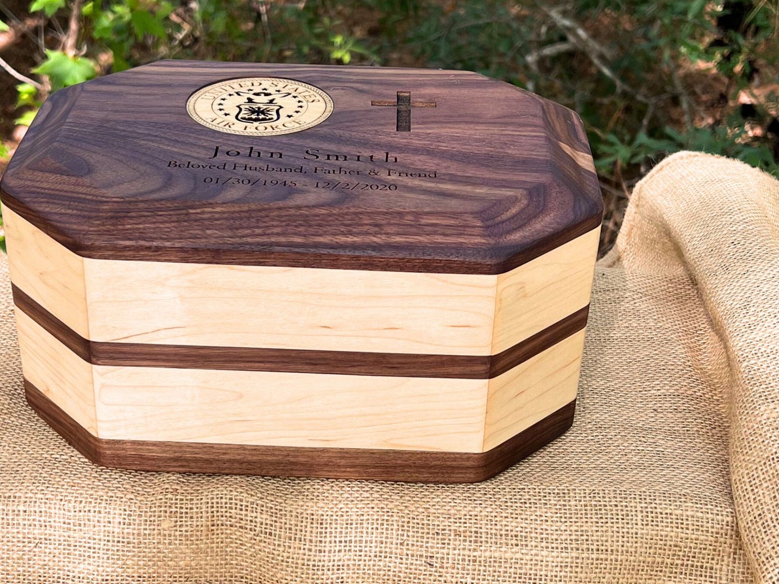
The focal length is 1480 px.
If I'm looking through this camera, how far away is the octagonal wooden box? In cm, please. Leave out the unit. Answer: 66.7
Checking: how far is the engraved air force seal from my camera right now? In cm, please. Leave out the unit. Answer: 77.6
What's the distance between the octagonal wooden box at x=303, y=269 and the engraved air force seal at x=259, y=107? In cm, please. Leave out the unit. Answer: 13.8
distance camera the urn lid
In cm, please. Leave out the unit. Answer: 71.1
